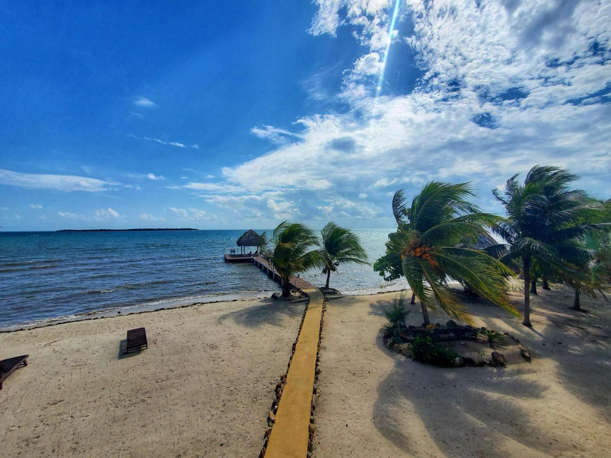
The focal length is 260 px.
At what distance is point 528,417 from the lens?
16.0 ft

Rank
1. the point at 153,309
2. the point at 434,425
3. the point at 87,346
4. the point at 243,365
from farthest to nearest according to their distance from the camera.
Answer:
the point at 153,309
the point at 87,346
the point at 243,365
the point at 434,425

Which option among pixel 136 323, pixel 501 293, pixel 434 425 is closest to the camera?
pixel 434 425

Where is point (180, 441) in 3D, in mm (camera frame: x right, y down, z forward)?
(-2194, 3737, 4609)

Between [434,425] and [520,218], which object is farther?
[520,218]

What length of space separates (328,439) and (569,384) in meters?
5.87

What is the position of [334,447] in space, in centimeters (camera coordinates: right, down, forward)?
(47, 359, 430)

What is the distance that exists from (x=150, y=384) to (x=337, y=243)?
36.9ft

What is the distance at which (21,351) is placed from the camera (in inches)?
328

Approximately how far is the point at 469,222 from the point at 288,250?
8.24 meters

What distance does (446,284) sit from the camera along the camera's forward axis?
23.9 feet

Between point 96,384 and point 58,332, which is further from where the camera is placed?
point 58,332

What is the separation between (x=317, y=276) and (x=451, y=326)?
648 inches

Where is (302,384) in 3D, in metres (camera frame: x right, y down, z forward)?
(-0.06, 3.51, 5.90)

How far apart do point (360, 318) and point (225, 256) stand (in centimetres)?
2710

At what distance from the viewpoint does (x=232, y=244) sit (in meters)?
73.3

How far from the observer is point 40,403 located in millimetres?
5797

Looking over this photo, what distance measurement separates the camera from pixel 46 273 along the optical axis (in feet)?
76.4

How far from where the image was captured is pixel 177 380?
21.3 ft

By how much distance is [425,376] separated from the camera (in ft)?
20.8

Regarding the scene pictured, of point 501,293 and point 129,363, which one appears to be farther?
point 129,363

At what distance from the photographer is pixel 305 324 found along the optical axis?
32.0 ft

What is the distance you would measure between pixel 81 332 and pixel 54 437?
248 inches
